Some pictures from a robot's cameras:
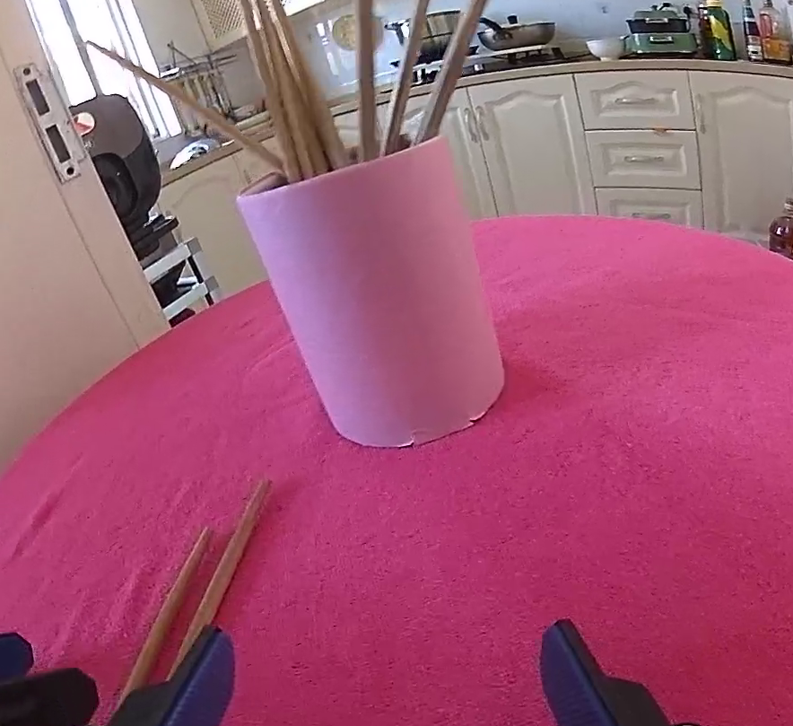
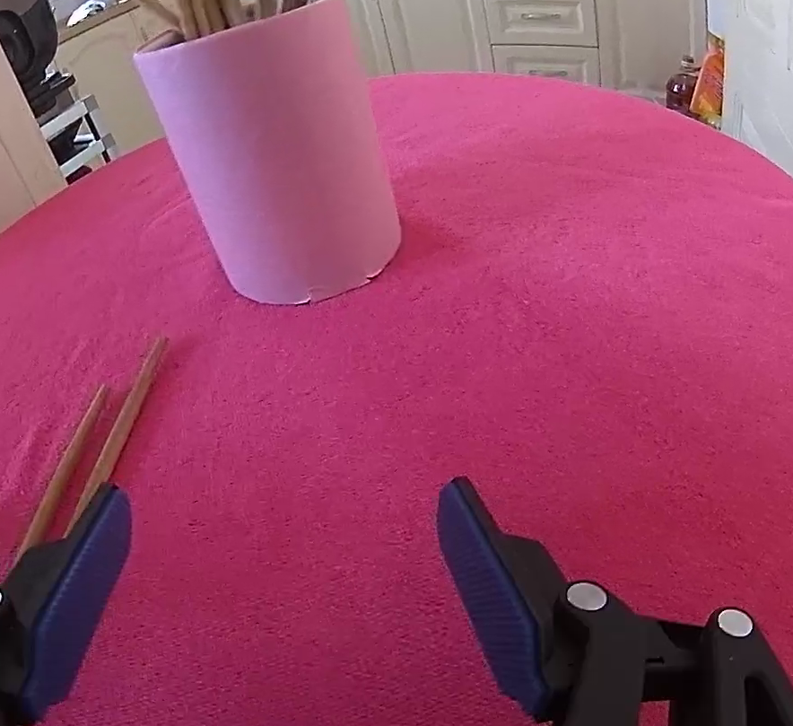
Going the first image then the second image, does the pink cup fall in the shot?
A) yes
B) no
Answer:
B)
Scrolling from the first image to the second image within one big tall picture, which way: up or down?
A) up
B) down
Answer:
B)
